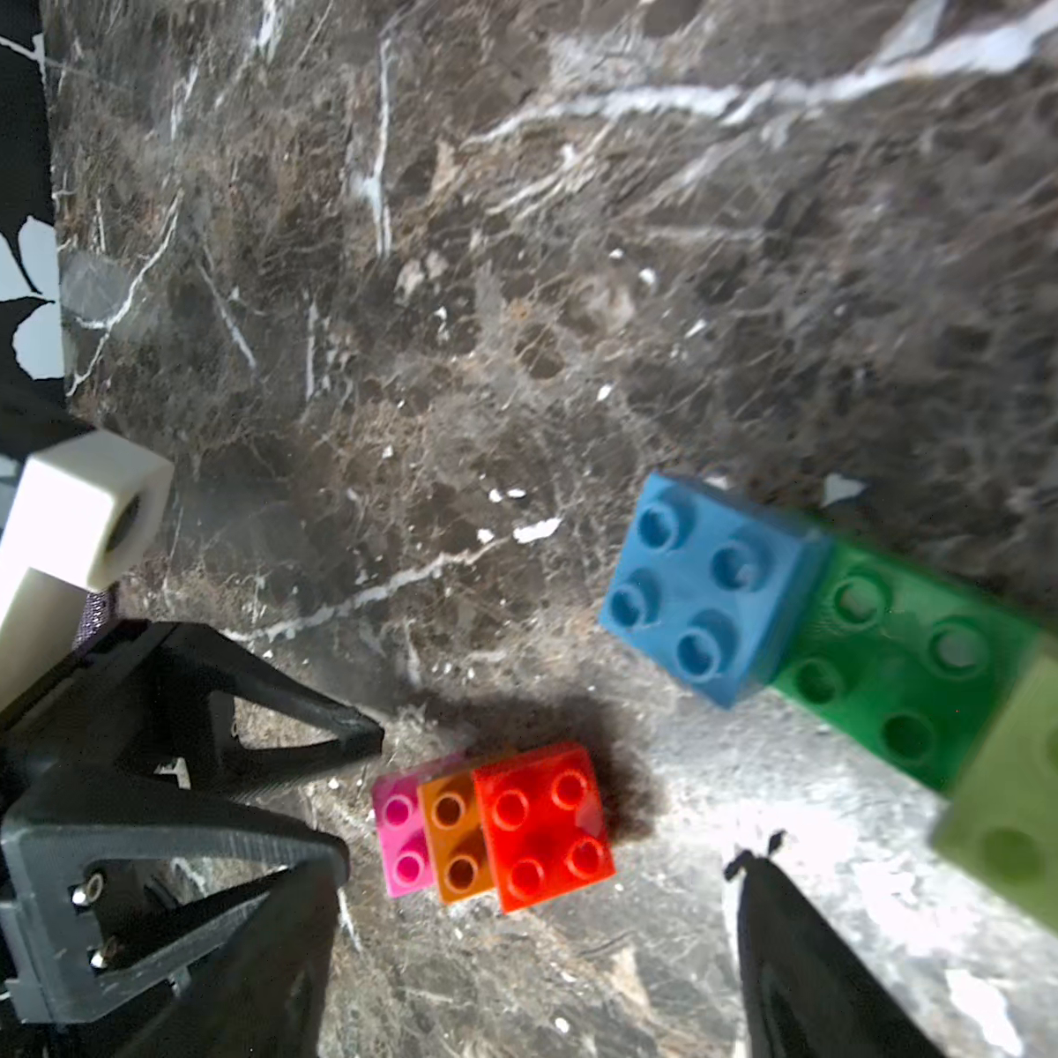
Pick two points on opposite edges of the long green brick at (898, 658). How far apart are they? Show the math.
Actual span ≈ 3.2 cm
Opposite edges: (854, 738), (943, 579)
Span in the image = √((943 - 854)² + (738 - 579)²) = 182 px
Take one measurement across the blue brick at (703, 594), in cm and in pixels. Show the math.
Actual span ≈ 3.2 cm
Opposite edges: (670, 672), (745, 501)
Span in the image = √((745 - 670)² + (672 - 501)²) = 187 px
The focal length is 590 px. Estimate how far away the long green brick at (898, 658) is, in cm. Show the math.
Depth = focal length × actual span / span in the image = 590 × 3.2 / 182 = 10.4 cm
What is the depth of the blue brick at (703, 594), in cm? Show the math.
Depth = focal length × actual span / span in the image = 590 × 3.2 / 187 = 10.1 cm
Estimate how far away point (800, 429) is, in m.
0.133
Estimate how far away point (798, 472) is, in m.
0.134
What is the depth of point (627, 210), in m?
0.158
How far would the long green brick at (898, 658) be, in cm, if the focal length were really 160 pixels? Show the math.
Depth = focal length × actual span / span in the image = 160 × 3.2 / 182 = 2.8 cm
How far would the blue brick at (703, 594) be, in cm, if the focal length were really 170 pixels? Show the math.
Depth = focal length × actual span / span in the image = 170 × 3.2 / 187 = 2.9 cm
